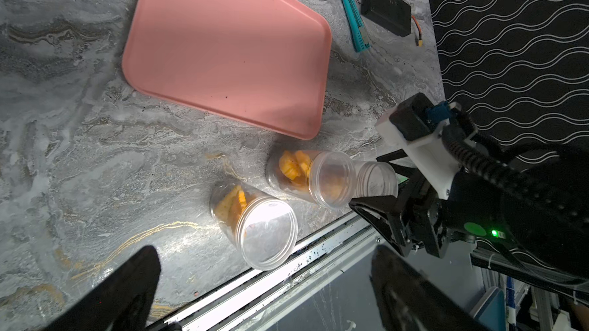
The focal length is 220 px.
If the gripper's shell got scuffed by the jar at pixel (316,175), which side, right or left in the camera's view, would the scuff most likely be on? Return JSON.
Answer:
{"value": "right"}
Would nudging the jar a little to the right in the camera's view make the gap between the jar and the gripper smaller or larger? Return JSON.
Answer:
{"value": "larger"}
